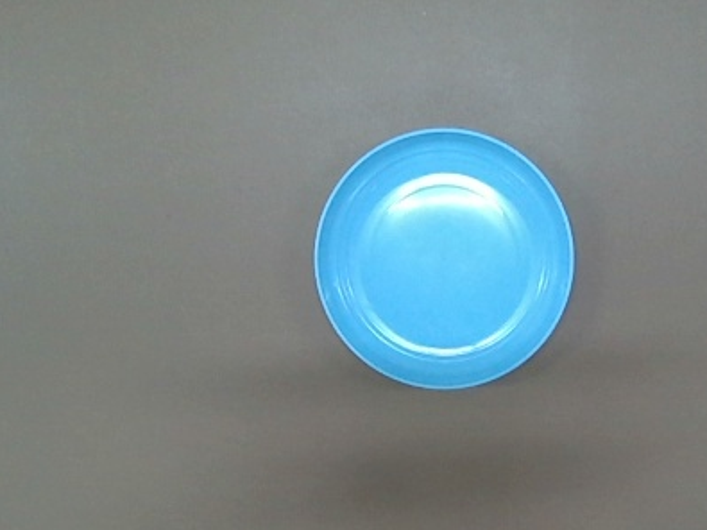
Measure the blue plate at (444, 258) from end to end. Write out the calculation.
Physical span ≈ 19.9 cm
Edges: (314, 259), (575, 259)
Span in the image = 575 − 314 = 261 px
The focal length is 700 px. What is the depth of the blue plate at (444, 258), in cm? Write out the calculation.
Distance = focal length × physical span / span in the image = 700 × 19.9 / 261 = 53.4 cm
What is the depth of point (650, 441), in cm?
57.8
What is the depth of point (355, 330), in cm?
54.3
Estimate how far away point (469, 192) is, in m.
0.530
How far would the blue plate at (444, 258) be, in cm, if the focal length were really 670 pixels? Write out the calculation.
Distance = focal length × physical span / span in the image = 670 × 19.9 / 261 = 51.1 cm
